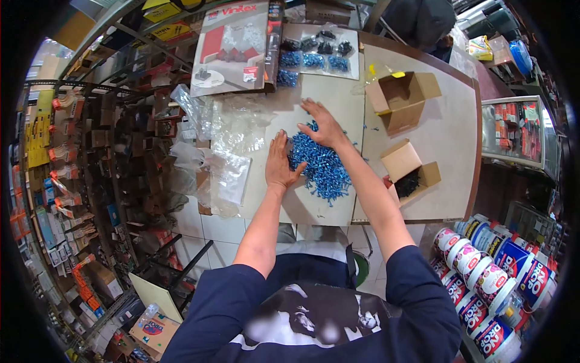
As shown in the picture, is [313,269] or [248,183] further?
[248,183]

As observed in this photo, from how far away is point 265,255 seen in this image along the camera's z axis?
306 millimetres

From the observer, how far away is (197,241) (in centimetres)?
152.0

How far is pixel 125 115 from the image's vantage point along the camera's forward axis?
1.02m

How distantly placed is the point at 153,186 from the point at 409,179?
1.79 metres

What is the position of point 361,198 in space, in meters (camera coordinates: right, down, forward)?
(0.155, 0.040, 0.395)

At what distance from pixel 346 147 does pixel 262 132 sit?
24.8cm

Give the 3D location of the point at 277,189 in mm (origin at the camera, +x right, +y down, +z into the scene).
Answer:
(-38, 23, 503)

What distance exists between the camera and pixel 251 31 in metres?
0.38

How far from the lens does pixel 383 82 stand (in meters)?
0.51

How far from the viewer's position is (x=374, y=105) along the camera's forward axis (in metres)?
0.39

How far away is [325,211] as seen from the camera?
0.57 meters

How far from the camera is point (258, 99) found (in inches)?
19.65

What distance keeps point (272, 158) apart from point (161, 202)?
143.2cm

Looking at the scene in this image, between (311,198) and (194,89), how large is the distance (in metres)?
0.47

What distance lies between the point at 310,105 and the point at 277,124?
11.2 cm

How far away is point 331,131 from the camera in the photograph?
46.1cm

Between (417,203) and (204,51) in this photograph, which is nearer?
(204,51)

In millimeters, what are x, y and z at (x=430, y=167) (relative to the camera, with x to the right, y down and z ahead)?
(416, -41, 442)

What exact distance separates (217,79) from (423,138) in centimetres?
65.9
